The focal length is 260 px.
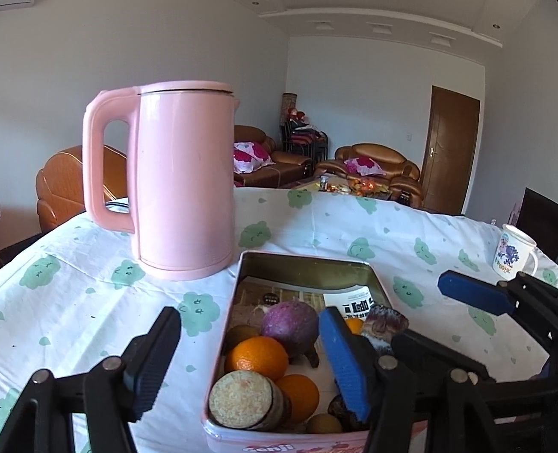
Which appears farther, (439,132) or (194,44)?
(439,132)

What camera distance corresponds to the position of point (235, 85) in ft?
10.761

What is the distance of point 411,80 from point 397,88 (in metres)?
0.310

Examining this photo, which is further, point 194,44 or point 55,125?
point 194,44

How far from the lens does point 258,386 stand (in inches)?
4.74

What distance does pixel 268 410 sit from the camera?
10.9 centimetres

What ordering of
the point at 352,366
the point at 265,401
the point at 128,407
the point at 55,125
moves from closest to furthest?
1. the point at 128,407
2. the point at 352,366
3. the point at 265,401
4. the point at 55,125

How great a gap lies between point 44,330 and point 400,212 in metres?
0.582

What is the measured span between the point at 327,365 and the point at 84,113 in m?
2.509

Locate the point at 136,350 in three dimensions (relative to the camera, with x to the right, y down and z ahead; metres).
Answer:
(-0.051, 0.044, 0.076)

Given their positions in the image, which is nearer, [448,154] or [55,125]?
[55,125]

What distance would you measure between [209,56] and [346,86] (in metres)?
2.369

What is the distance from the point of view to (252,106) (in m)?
3.738

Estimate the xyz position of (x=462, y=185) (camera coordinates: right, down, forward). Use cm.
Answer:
(311.1, -73.6, 358.0)

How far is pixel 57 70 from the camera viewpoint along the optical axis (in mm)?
1263

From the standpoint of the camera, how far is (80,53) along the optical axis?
4.520 ft

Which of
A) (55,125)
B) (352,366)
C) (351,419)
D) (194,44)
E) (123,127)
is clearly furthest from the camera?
(194,44)

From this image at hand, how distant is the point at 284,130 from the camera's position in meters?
4.195

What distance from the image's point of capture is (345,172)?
3387mm

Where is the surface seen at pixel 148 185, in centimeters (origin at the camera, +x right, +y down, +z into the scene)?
(-13.9, -4.7, 25.5)

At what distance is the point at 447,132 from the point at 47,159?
203.49 inches

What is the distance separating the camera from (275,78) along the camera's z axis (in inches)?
159.89

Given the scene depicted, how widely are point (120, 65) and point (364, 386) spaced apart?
2778 mm
